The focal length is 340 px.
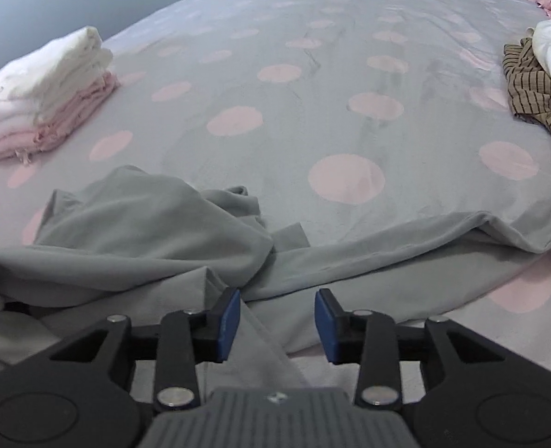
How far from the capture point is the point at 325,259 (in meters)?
0.247

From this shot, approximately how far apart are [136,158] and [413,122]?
1.123ft

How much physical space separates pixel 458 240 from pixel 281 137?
22.9cm

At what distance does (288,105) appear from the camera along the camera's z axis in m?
0.442

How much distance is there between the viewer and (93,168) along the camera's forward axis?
16.39 inches

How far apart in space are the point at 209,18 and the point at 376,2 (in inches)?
19.75

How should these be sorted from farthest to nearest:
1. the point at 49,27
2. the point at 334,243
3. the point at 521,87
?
1. the point at 49,27
2. the point at 521,87
3. the point at 334,243

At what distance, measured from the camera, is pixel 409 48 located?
539mm

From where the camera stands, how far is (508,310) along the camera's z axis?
8.08 inches

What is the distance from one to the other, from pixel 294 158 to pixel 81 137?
367mm

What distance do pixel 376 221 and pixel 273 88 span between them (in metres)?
0.291

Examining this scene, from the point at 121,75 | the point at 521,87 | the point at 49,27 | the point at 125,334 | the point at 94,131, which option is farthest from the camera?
the point at 49,27

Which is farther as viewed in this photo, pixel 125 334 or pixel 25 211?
pixel 25 211

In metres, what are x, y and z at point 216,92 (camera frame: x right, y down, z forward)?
(-0.091, -0.200, 0.503)

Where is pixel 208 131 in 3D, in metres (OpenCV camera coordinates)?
(-0.085, -0.116, 0.423)

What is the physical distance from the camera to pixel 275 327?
0.218m

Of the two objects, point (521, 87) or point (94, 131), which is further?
point (94, 131)

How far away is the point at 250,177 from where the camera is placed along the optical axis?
346 mm

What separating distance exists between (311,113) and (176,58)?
1.394 feet

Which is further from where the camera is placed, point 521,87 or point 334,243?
point 521,87

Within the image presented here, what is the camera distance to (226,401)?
0.178 feet

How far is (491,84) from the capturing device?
1.380ft

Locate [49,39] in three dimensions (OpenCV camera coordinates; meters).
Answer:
(-1.310, -1.052, 1.483)
